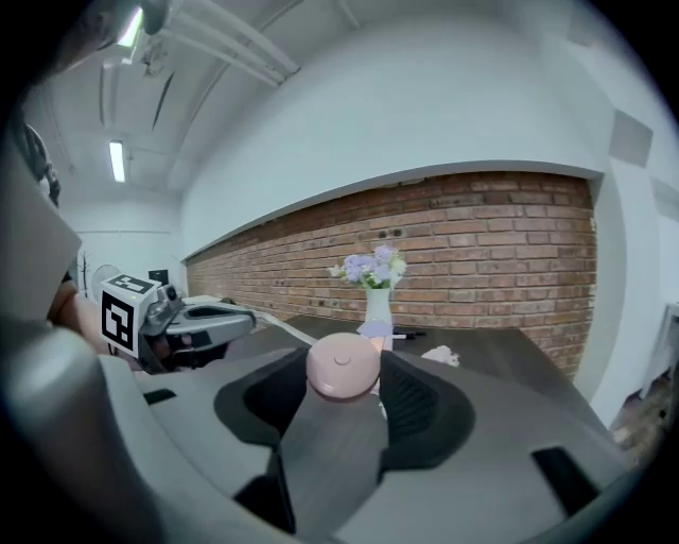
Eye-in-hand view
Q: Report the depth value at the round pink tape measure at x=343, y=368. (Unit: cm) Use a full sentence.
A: The distance between the lens and the round pink tape measure at x=343, y=368 is 10.0 centimetres.
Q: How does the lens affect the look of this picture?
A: It is a very wide fisheye view, with curved lines and dark, rounded corners.
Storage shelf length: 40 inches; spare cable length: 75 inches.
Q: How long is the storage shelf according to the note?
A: The storage shelf is 40 inches long.
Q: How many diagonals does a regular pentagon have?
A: Five diagonals
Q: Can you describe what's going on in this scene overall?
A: A gripper with dark, ribbed fingers is in the foreground, with a round pink object between its fingers, above a dark table. Another handheld device with a black-and-white marker cube is on the left. The room has white walls and a stretch of brickwork.
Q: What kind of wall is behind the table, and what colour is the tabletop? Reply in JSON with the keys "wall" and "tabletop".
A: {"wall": "exposed brick below a white upper wall", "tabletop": "dark grey"}
